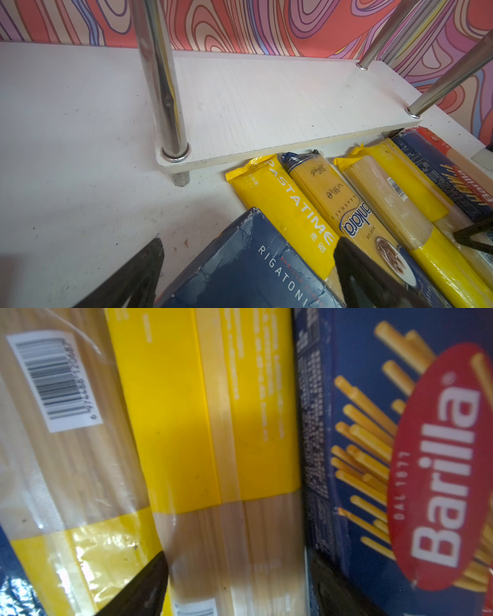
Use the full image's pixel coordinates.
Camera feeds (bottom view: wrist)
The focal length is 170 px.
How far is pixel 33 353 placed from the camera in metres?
0.074

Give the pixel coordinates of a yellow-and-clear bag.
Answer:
[213, 415]

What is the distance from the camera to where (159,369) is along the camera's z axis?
0.234 feet

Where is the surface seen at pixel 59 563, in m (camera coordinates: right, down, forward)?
(-0.095, 0.051, 0.093)

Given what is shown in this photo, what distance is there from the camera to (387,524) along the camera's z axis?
2.69 inches

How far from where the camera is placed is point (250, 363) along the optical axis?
2.84 inches

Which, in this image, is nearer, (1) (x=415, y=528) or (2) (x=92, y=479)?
(1) (x=415, y=528)

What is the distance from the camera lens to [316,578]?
0.297 feet

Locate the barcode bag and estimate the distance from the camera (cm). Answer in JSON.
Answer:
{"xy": [67, 442], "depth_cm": 8.2}

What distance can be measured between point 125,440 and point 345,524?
0.111 metres

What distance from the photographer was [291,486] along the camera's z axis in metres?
0.088

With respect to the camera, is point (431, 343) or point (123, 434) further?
point (123, 434)

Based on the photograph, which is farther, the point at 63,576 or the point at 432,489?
the point at 63,576

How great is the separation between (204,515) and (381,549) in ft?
0.254

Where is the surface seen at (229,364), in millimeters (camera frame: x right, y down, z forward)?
(-3, -38, 72)

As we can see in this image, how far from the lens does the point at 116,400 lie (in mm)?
85

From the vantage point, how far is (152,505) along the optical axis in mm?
88

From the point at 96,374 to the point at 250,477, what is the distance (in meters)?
0.085

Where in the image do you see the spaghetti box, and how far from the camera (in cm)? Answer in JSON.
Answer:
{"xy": [360, 442], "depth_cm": 6.5}

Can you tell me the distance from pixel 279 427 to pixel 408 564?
7.3 cm
